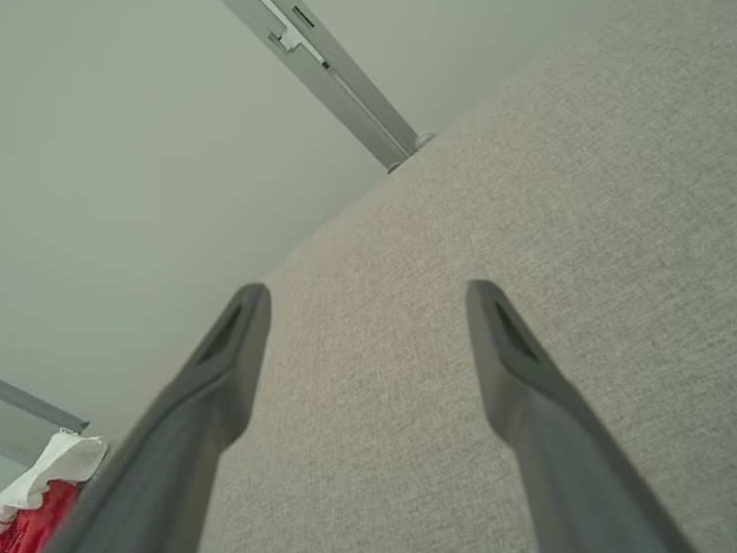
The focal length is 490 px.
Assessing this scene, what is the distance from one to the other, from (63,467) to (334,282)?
13.21 inches

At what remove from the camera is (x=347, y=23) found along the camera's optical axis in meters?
0.598

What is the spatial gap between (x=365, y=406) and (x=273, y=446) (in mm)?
76

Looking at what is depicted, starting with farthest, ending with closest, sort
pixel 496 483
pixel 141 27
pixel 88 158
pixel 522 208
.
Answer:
pixel 88 158, pixel 141 27, pixel 522 208, pixel 496 483

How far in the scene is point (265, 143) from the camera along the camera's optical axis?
69.0 cm

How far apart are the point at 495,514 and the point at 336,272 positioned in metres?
0.223

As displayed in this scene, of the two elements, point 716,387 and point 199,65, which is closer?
point 716,387

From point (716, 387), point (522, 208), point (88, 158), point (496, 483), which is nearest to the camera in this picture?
point (716, 387)

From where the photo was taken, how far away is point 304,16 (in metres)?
0.587

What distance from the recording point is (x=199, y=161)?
0.698 m

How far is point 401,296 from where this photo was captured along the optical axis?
0.305 meters

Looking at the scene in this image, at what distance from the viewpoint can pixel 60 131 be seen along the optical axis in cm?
65.6

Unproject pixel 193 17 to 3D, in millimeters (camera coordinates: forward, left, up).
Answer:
(580, 214, 317)

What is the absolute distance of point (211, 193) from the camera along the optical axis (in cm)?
73.5

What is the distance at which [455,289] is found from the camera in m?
0.276

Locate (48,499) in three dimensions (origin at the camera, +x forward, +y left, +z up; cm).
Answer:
(45.5, 30.2, -21.1)

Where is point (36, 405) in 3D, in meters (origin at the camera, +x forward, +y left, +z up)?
(1.024, 0.708, -0.275)

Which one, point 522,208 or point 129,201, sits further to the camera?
point 129,201

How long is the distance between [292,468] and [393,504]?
0.262 ft

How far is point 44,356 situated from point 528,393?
109.4cm

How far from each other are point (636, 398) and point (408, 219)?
205mm

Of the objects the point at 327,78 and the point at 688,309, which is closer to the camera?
the point at 688,309

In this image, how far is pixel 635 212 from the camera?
22.7 centimetres
